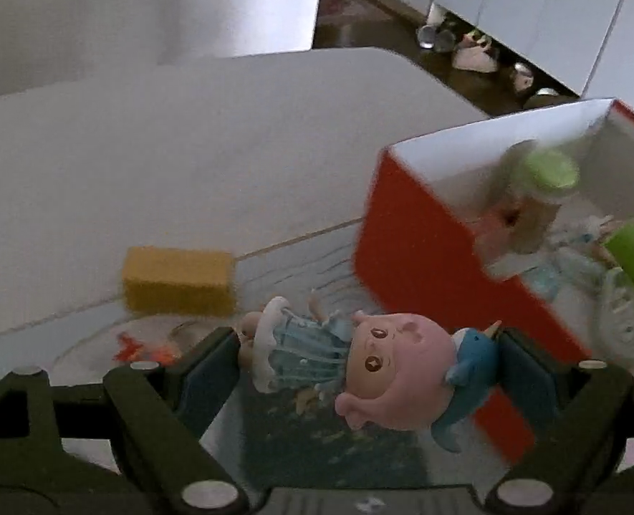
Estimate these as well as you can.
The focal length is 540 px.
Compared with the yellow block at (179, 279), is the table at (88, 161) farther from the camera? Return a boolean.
True
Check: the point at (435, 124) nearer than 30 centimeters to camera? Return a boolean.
False
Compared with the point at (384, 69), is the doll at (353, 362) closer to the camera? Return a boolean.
True
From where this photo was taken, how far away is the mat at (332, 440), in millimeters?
Roughly 311 millimeters
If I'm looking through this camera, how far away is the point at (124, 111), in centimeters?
Roughly 51.5 centimeters
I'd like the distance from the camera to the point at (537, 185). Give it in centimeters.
Roughly 38.1 centimeters
